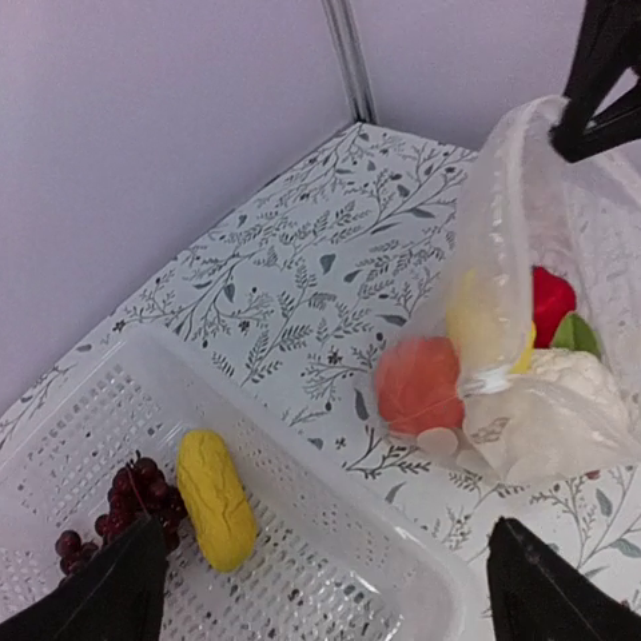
(1) Rotate this picture by 180°. Which side is the orange pumpkin on relative to the white cauliflower, left or right?
Solution: right
(2) After rotating the image a quarter turn to the right, would the red pepper at <552, 301> sit below or above the orange pumpkin?
Solution: below
(3) To group a napkin with the white cauliflower, which side of the photo, right or left, should it be placed on?
Solution: right
